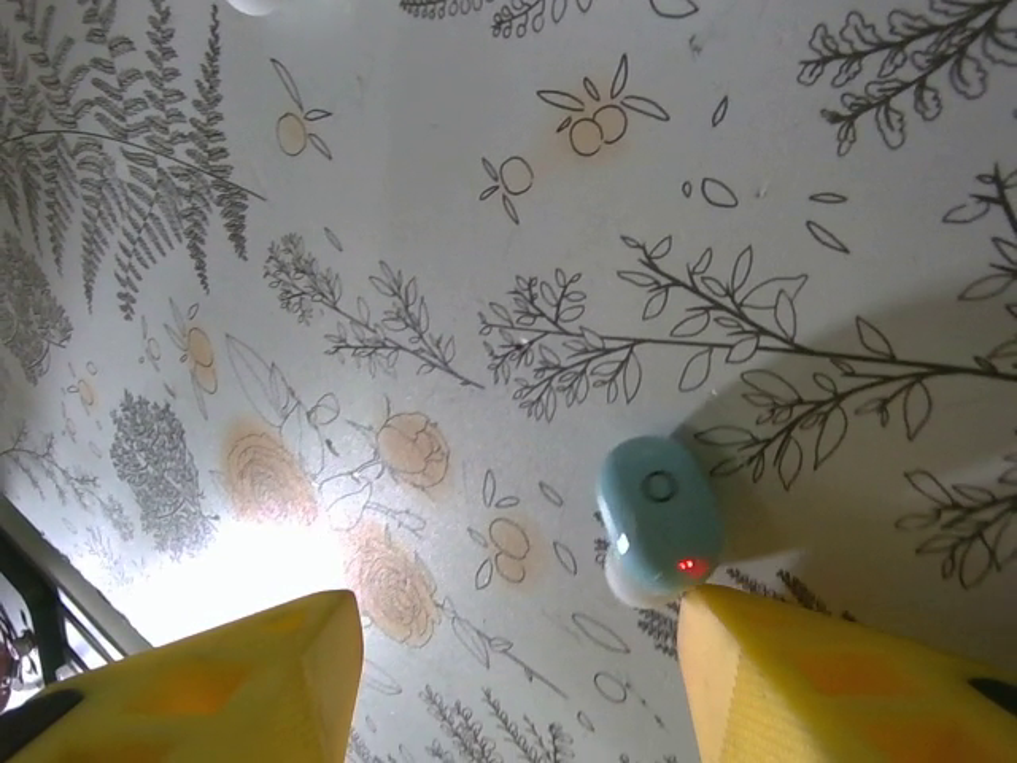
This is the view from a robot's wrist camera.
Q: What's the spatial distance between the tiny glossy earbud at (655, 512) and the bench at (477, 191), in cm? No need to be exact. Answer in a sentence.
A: The 3D distance between the tiny glossy earbud and the bench comes to 6 cm.
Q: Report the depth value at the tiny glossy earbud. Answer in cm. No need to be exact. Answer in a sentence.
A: The depth of the tiny glossy earbud is 9 cm.
